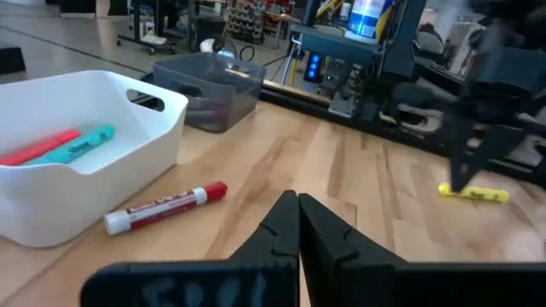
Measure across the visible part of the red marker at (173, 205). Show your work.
True span ≈ 11.6 cm
Opposite edges: (105, 225), (226, 190)
Span in pixels = √((226 - 105)² + (225 - 190)²) = 126 px
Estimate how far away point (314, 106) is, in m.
0.612
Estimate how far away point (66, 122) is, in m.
0.320
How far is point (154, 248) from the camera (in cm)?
23.3
